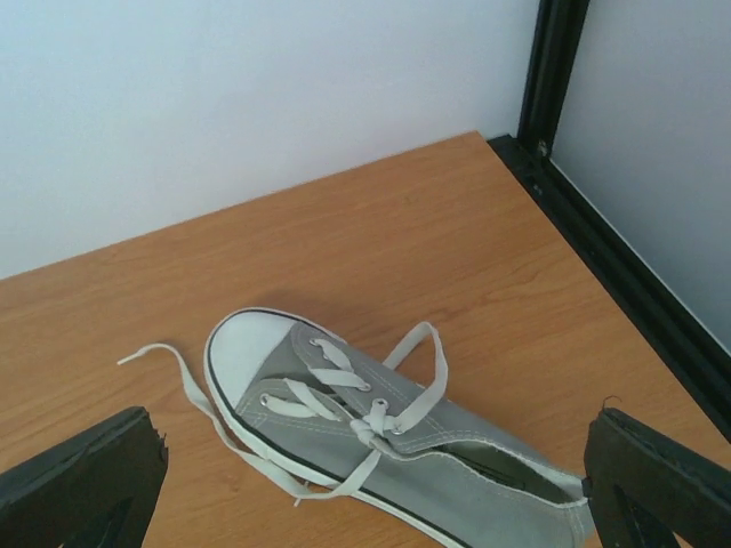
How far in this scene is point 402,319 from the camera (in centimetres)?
34.5

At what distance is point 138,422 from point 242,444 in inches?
9.33

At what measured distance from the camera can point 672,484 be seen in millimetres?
66

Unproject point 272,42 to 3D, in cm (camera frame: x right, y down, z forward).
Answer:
(-7.3, -18.0, 34.7)

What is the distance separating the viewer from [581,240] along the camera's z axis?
0.39 metres

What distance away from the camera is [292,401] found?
268 millimetres

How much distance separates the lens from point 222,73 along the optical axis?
35.3 centimetres

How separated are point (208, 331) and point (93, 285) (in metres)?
0.14

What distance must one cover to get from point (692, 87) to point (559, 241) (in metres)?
0.14

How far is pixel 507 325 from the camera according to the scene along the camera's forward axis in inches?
12.99

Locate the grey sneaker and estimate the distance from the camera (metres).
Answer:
(377, 451), 0.245 metres

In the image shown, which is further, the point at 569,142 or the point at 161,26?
the point at 569,142

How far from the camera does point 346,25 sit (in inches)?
13.94

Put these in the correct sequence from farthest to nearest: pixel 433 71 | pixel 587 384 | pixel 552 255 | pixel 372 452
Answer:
pixel 433 71 > pixel 552 255 > pixel 587 384 > pixel 372 452

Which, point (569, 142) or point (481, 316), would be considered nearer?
point (481, 316)

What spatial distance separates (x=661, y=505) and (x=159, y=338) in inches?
14.43

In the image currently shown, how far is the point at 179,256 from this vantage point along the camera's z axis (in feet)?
1.37

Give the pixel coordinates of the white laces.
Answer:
[431,396]

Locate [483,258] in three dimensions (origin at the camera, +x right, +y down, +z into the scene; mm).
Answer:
(97, -12, 370)
